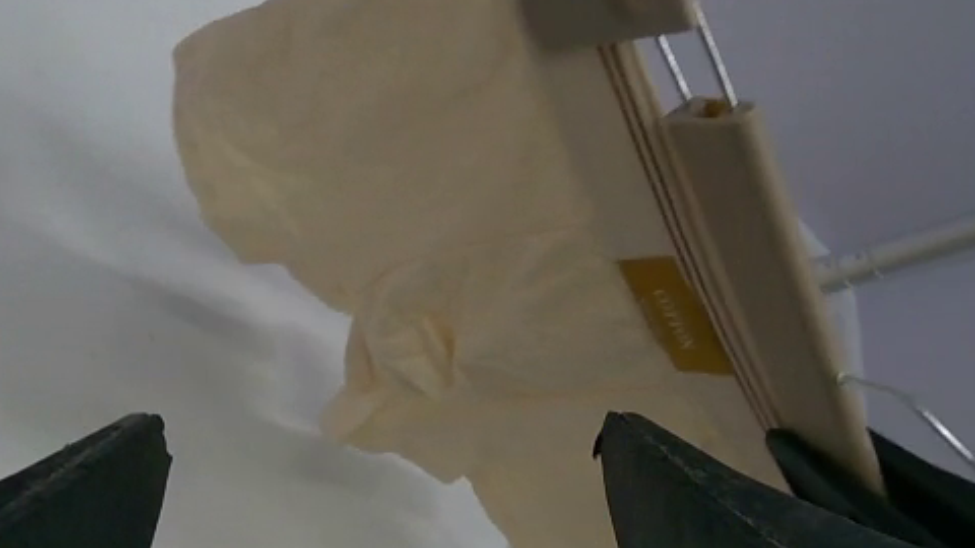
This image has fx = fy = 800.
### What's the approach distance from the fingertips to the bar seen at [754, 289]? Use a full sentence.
To be level with the bar seen at [754, 289], the gripper must still advance 76 mm.

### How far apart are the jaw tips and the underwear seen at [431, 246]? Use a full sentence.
The underwear seen at [431, 246] lies roughly 162 mm from the fingertips.

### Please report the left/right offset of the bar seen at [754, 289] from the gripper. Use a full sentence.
Laterally, the bar seen at [754, 289] lies away from the gripper tips by 106 mm to the right.

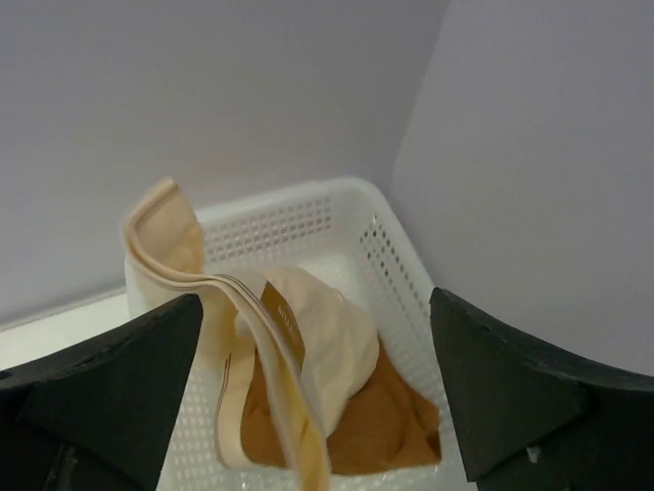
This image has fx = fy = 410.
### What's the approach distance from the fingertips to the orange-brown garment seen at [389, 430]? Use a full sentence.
To be level with the orange-brown garment seen at [389, 430], the gripper must still advance 26 mm.

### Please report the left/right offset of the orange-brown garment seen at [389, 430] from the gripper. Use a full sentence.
Laterally, the orange-brown garment seen at [389, 430] lies away from the gripper tips by 60 mm to the right.

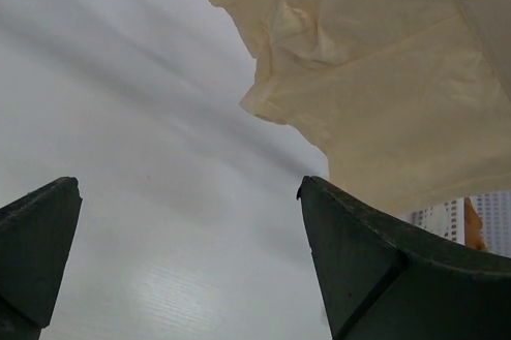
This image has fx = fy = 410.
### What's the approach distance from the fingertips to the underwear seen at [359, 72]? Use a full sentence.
To be level with the underwear seen at [359, 72], the gripper must still advance 159 mm.

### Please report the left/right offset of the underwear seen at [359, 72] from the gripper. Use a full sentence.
Laterally, the underwear seen at [359, 72] lies away from the gripper tips by 127 mm to the right.

